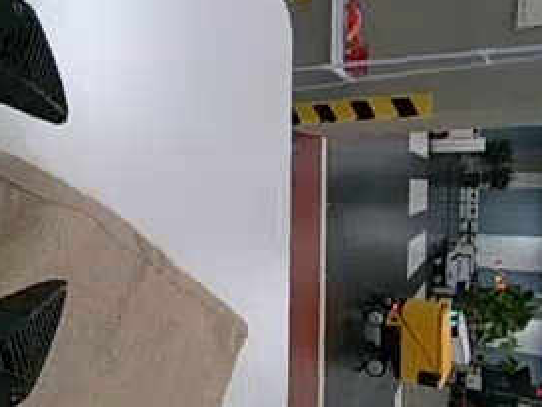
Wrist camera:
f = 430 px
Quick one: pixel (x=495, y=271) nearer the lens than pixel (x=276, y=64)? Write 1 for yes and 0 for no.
0
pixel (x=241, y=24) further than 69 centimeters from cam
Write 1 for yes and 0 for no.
0
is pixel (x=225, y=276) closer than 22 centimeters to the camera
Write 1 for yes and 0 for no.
0
